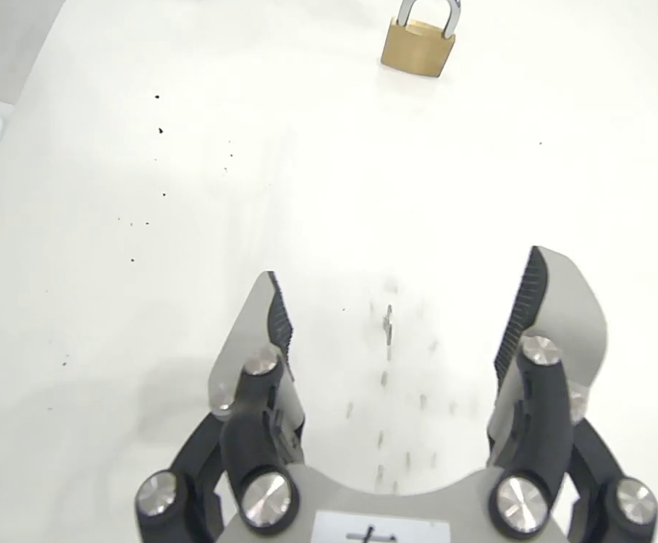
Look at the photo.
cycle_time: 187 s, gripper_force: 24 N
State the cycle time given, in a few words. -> 187 s
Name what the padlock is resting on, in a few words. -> A white surface
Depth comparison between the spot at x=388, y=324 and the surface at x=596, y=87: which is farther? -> The surface at x=596, y=87
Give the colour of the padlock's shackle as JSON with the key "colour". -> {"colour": "silver"}
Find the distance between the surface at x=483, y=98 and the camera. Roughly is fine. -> 9 inches
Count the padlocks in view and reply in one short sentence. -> There is one padlock.
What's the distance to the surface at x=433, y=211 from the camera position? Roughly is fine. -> 8 inches
